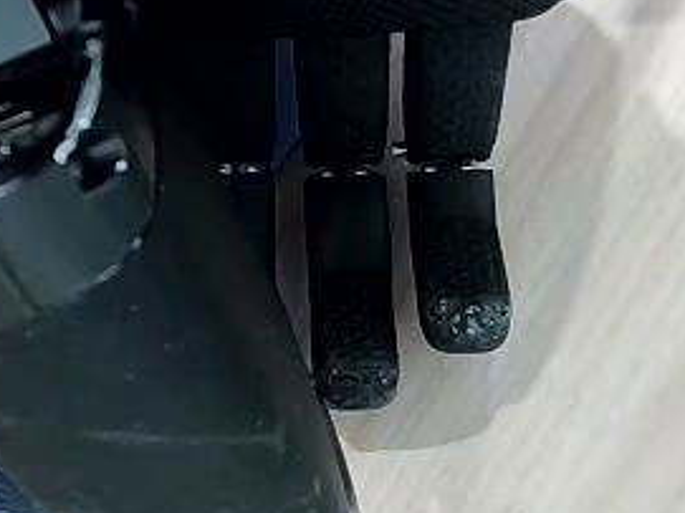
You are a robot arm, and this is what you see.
**Question:** what depth is point (x=554, y=271) at
Report lengths in inches.
**Answer:** Roughly 5.4 in.

**Question:** What's nearer the camera in this picture, point (x=666, y=312) or point (x=251, y=410)?
**Answer:** Point (x=251, y=410).

**Question:** Quick one: depth of point (x=193, y=248)? Report lengths in inches.
**Answer:** Roughly 2.4 in.

